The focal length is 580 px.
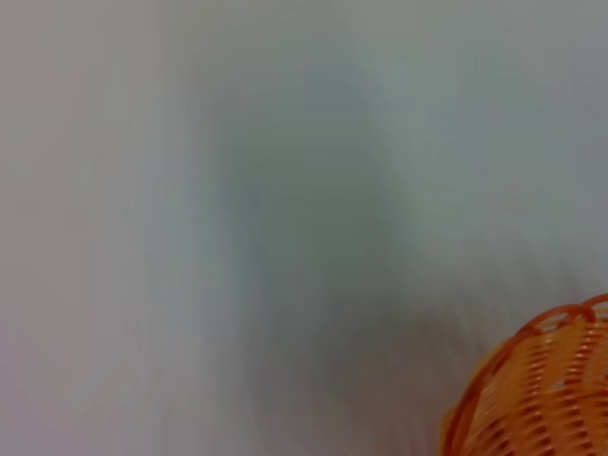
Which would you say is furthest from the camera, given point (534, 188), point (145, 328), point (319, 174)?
point (534, 188)

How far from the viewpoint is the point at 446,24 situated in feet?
1.238

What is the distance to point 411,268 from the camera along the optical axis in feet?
0.953

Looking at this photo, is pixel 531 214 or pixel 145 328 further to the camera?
pixel 531 214

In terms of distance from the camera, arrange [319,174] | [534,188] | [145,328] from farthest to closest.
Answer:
[534,188] > [319,174] > [145,328]

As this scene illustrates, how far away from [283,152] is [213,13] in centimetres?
8.4

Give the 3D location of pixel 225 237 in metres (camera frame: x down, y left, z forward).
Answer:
(0.003, 0.032, 0.256)

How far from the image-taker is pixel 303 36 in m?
0.321

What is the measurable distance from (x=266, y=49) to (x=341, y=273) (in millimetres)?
127

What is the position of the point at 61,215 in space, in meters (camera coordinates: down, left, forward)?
(-0.006, 0.095, 0.234)

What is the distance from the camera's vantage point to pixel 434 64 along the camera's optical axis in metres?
0.358

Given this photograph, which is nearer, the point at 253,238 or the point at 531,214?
the point at 253,238

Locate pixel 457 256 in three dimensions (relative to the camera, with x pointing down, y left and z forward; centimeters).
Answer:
(1.3, -8.4, 30.6)

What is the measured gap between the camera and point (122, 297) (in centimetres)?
22.9

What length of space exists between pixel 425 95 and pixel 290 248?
14.1 centimetres

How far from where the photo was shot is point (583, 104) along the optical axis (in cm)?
41.5

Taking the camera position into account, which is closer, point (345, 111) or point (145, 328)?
point (145, 328)

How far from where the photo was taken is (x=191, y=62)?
0.940 ft

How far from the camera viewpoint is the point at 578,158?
1.276 feet

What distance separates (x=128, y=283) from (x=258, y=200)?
7.1 cm

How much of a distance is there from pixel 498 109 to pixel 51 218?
272 millimetres

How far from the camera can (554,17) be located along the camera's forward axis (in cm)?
43.9

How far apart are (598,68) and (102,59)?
0.366 meters
